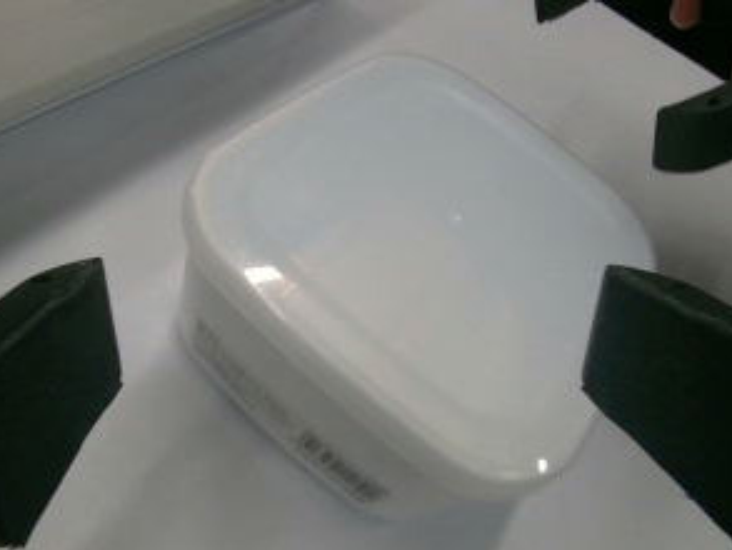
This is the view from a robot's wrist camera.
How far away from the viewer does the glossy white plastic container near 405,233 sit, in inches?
About 5.7 in

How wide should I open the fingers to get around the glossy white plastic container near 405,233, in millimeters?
About 113 mm

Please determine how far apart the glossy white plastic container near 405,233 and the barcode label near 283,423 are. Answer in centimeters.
About 6.3 cm

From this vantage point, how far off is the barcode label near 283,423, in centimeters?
About 15.5 cm

